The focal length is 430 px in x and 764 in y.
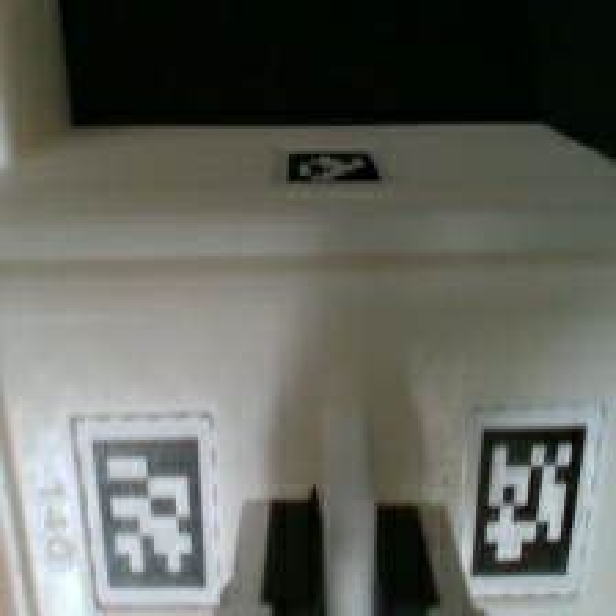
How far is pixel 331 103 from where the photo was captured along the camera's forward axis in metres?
0.127

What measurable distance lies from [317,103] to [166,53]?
1.72 inches

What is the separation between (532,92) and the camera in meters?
0.127

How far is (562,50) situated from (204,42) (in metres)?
0.101

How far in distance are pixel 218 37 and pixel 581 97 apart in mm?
105

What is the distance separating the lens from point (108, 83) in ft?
0.412

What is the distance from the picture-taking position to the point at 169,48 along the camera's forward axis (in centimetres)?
12.3

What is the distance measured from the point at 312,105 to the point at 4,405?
8.5 centimetres

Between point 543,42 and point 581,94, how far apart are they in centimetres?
1.5

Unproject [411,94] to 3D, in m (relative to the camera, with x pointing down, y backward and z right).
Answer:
(-0.034, -0.126, 0.029)

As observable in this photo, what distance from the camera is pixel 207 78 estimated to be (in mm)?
125

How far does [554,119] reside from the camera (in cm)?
12.8

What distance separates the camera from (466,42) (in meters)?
0.123

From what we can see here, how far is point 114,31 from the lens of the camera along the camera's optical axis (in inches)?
4.82

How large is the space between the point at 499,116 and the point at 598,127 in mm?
29

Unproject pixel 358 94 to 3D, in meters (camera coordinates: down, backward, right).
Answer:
(-0.034, -0.126, 0.014)

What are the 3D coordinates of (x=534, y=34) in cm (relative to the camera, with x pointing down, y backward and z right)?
(-4.3, -12.3, 6.3)

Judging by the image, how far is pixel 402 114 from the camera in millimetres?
128
